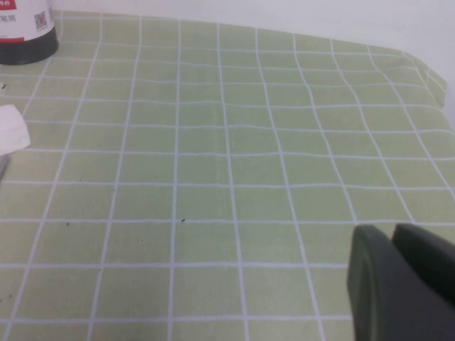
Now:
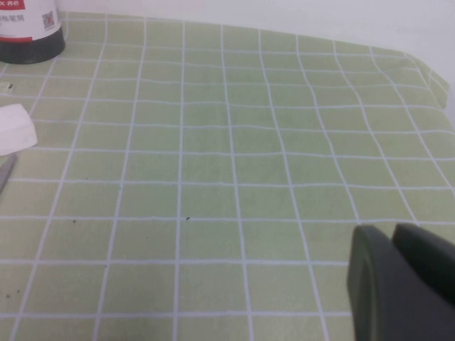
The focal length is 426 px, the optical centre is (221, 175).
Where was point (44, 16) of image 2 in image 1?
[36, 16]
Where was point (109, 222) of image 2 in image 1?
[103, 224]
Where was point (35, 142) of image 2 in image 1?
[28, 143]
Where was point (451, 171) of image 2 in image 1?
[450, 171]
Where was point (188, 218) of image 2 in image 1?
[183, 220]
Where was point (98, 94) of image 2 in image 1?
[92, 94]
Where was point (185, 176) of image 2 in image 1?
[180, 177]
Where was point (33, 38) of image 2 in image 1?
[25, 39]
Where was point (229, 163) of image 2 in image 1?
[225, 163]
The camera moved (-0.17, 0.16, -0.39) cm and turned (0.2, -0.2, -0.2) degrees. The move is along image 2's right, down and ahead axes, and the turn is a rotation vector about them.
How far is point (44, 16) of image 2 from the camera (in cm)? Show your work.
In image 1: (36, 16)
Lens distortion: small
Corrected for the turn = (36, 16) rotated by (-0.2, 0.2, 0.2) degrees = (39, 17)
Disparity in x = 39 - 44 = -5 px, too small to triangulate
Depth by eye ≈ 37.1 cm
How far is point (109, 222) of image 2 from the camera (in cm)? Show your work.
In image 1: (103, 224)
Lens distortion: small
Corrected for the turn = (103, 224) rotated by (-0.2, 0.2, 0.2) degrees = (104, 225)
Disparity in x = 104 - 109 = -5 px, too small to triangulate
Depth by eye ≈ 26.4 cm
